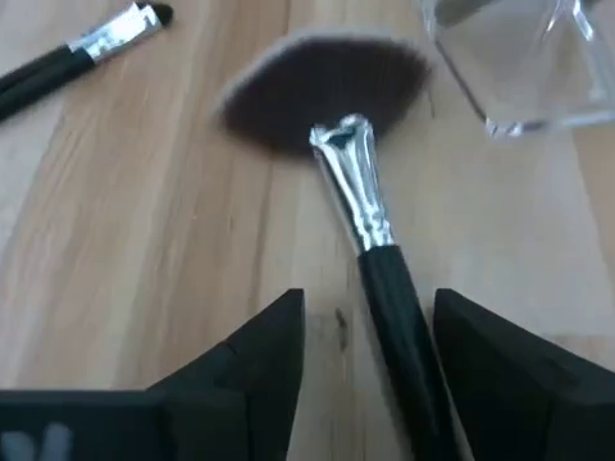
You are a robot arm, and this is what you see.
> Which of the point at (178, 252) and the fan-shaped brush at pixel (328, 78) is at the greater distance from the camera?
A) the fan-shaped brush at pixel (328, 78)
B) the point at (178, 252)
A
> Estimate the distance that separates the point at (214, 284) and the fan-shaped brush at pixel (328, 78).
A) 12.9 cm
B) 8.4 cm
B
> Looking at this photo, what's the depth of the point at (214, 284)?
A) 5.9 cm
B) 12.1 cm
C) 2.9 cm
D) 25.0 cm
B
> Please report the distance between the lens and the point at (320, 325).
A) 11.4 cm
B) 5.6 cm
A
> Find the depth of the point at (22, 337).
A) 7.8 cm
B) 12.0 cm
B
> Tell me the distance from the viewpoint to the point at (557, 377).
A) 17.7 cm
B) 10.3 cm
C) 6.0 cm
C
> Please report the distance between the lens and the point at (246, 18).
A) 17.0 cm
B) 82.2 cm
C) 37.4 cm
A
